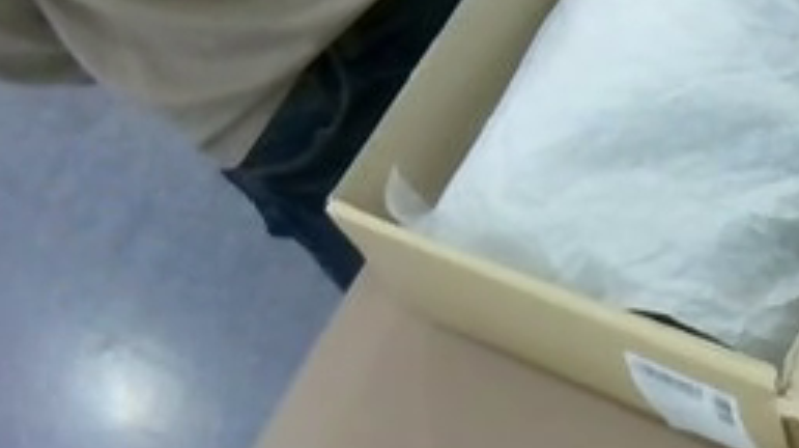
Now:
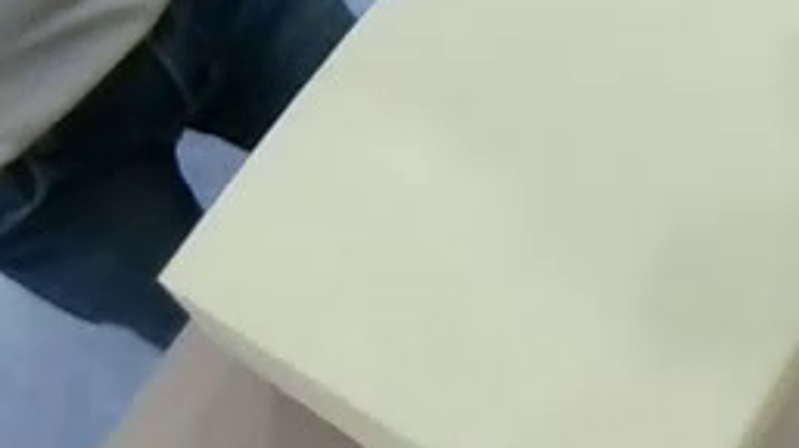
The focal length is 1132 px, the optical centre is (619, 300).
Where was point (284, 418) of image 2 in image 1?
[451, 342]
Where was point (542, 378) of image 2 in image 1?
[665, 216]
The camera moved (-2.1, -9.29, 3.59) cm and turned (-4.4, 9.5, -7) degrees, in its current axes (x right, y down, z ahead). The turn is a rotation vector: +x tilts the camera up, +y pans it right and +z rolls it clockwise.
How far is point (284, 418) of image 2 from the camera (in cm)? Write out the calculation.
In image 1: (451, 342)
Lens distortion: too large to triangulate
Estimated depth ≈ 50.9 cm
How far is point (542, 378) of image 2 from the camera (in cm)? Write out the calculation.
In image 1: (665, 216)
Lens distortion: small
With the camera's turn undone = (665, 216) rotated by (4.4, -9.5, 7) degrees = (492, 122)
Disparity in y = 122 - 378 = -256 px
Pixels from centre = 122 - 300 = -178 px
Depth = (focal length · move down - pixels from centre · move ahead) / disparity = (1132 · (-9.29) - (-178) · 3.59) / (-256) = (-10516.28 - (-639.02)) / (-256) = -9877.26 / (-256) = 38.6 cm
